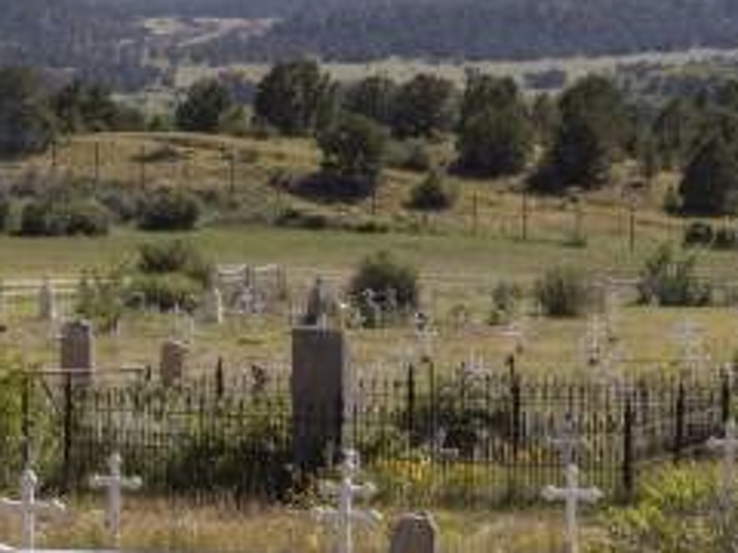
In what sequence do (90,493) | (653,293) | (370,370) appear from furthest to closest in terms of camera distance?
(653,293) → (370,370) → (90,493)

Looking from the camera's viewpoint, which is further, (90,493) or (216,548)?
(90,493)

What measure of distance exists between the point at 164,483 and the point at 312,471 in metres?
1.54

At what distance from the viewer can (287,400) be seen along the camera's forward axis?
24.2 metres

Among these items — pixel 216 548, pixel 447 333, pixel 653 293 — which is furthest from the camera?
pixel 653 293

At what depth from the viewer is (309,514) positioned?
67.7 ft

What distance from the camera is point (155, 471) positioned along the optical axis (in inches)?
936

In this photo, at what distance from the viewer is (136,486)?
21.6 m

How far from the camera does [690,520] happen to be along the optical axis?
35.3ft

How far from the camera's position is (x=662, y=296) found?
58046 millimetres

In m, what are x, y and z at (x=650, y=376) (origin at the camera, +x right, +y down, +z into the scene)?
(3.43, 1.22, 31.45)

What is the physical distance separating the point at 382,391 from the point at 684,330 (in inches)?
566

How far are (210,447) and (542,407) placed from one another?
169 inches

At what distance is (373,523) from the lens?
18.6 meters

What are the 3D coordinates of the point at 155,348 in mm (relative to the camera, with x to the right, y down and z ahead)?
(-3593, 1214, 43126)

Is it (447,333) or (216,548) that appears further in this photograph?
(447,333)

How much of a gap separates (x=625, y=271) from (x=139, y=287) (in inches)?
816

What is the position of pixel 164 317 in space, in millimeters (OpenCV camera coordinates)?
(-4060, 823, 50947)

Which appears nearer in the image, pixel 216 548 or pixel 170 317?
pixel 216 548

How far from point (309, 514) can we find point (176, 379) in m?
8.61

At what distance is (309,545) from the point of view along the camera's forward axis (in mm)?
19218

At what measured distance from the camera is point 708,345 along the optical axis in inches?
1668

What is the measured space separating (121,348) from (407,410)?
18.6m
